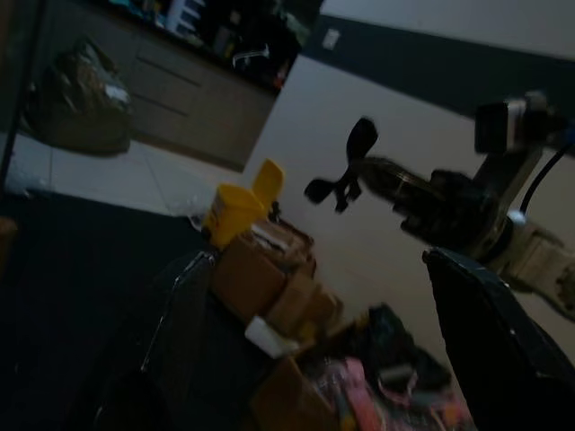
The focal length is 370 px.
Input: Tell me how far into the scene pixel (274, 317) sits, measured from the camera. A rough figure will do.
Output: 105 centimetres from the camera.
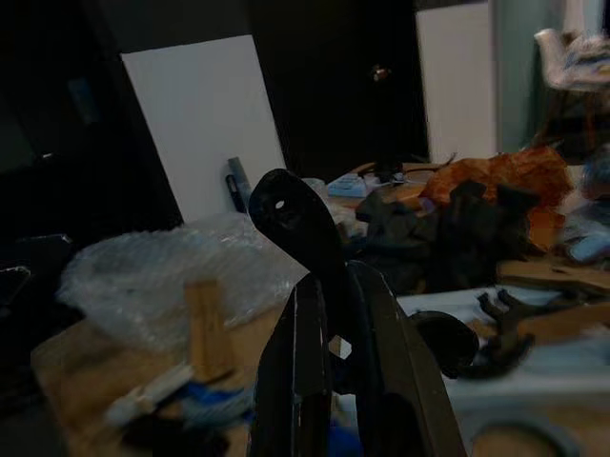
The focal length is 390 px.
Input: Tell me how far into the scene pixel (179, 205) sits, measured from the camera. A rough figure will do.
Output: 90 centimetres from the camera.
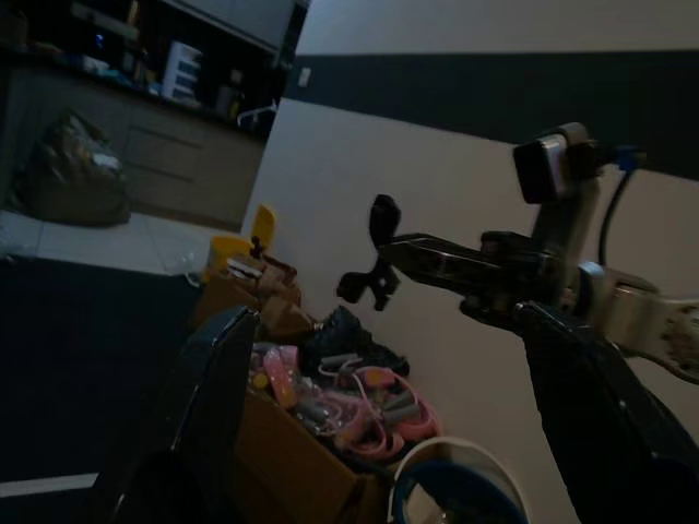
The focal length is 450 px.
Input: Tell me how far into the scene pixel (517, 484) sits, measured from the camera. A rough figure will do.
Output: 88 centimetres from the camera.
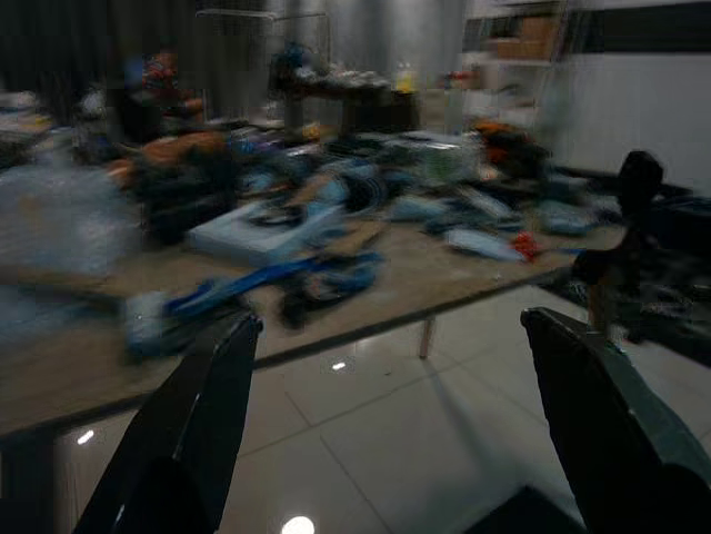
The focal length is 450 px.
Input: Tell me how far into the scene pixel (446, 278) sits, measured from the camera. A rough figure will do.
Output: 48 centimetres from the camera.
